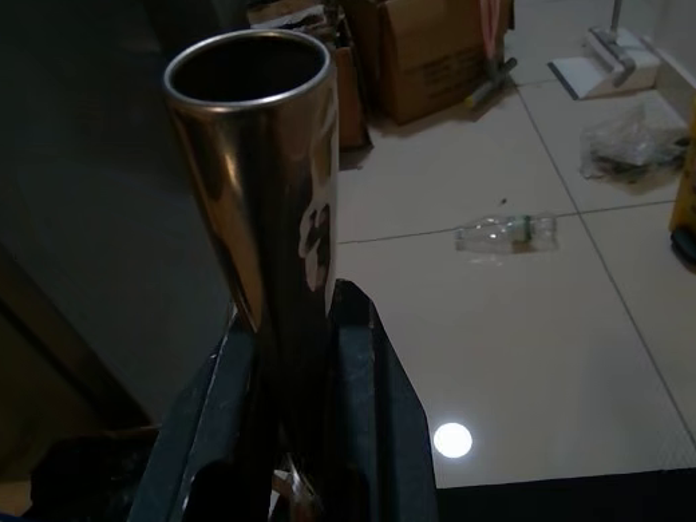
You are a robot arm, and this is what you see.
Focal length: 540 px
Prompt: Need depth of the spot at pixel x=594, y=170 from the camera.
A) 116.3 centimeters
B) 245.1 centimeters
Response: A

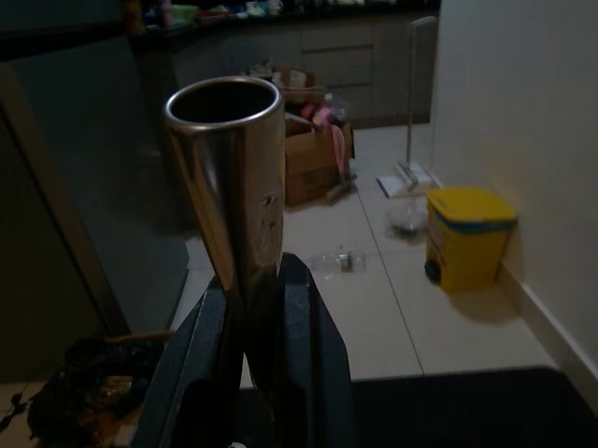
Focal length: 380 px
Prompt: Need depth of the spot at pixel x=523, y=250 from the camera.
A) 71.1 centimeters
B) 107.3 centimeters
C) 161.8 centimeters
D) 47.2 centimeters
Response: B

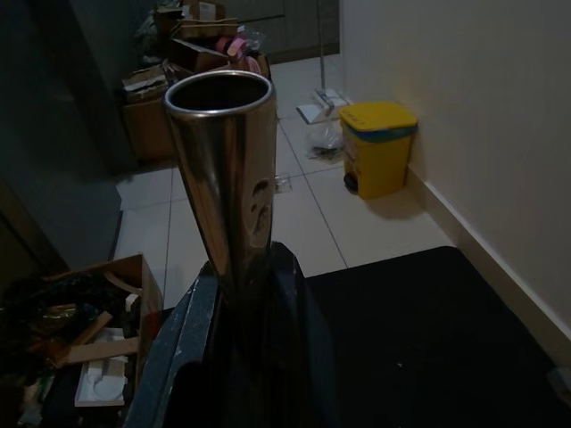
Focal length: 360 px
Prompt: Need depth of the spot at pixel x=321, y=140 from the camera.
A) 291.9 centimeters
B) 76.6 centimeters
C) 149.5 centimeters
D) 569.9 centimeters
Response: C

